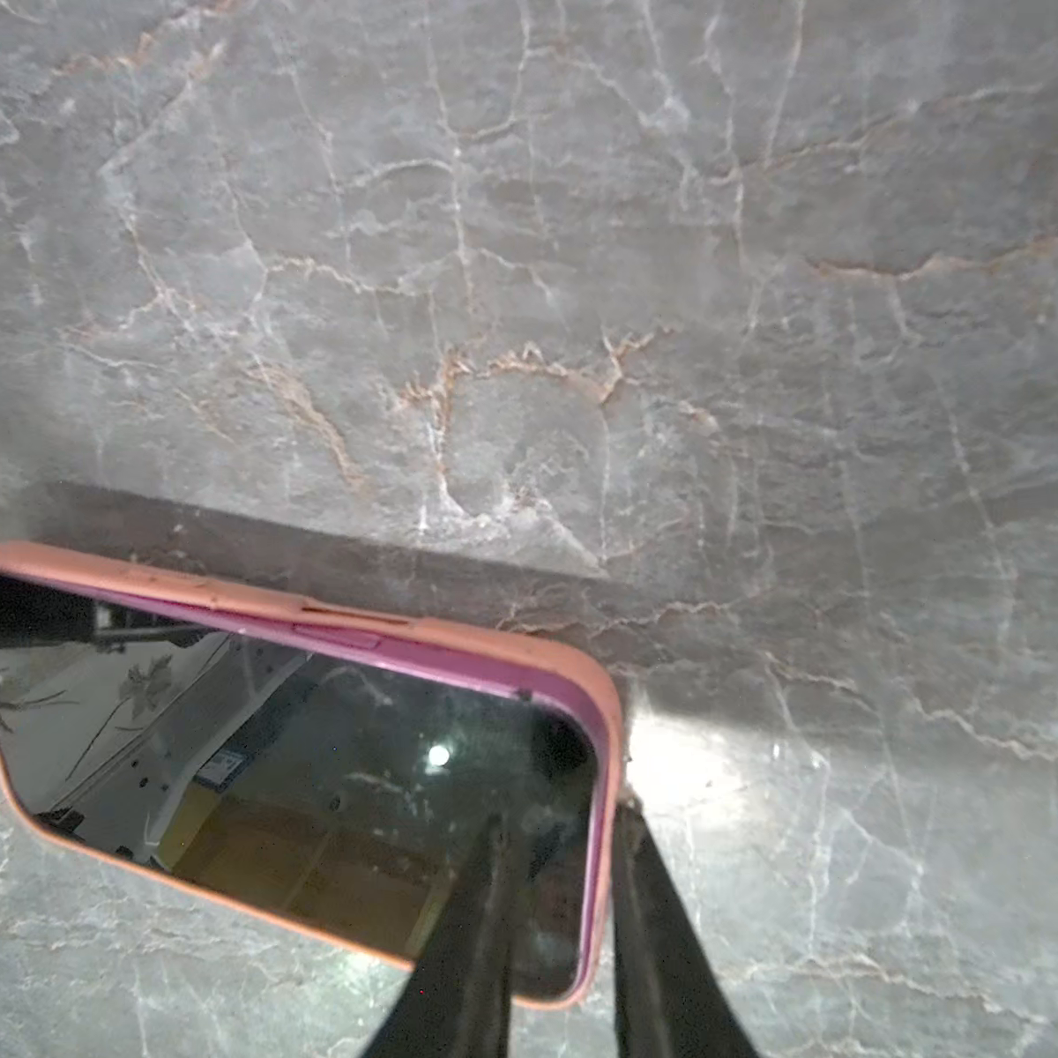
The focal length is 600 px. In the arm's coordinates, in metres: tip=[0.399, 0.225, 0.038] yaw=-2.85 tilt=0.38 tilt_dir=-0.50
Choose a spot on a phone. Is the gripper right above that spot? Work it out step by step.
Phone: at (296, 787)
Where the gripper would land: (581, 772)
Error right in the picture ≈ -0.064 m
Error up in the picture ≈ -0.013 m
Picture right, in the arm's axes = (cos(yaw), sin(yaw)) = (cos(-2.85), sin(-2.85)) = (-0.958, -0.287)
Picture up, in the arm's axes = (-sin(yaw), cos(yaw)) = (0.287, -0.958)
Move = error right · picture right + error up · picture up = -0.064 · (-0.958, -0.287) + (-0.013) · (0.287, -0.958) = (0.058, 0.031) m
New position = tip + move = (0.399, 0.225) + (0.058, 0.031) = (0.457, 0.256) m
Length of the move = √(0.058² + 0.031²) = 0.066 m
Lined up (within 0.02 m)? 0.066 ≥ 0.02, so no
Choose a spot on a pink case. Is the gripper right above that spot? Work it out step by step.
Pink case: at (279, 600)
Where the gripper would land: (581, 772)
Error right in the picture ≈ -0.060 m
Error up in the picture ≈ 0.029 m
Picture right, in the arm's axes = (cos(yaw), sin(yaw)) = (cos(-2.85), sin(-2.85)) = (-0.958, -0.287)
Picture up, in the arm's axes = (-sin(yaw), cos(yaw)) = (0.287, -0.958)
Move = error right · picture right + error up · picture up = -0.060 · (-0.958, -0.287) + 0.029 · (0.287, -0.958) = (0.066, -0.011) m
New position = tip + move = (0.399, 0.225) + (0.066, -0.011) = (0.465, 0.214) m
Length of the move = √(0.066² + (-0.011)²) = 0.067 m
Lined up (within 0.02 m)? 0.067 ≥ 0.02, so no
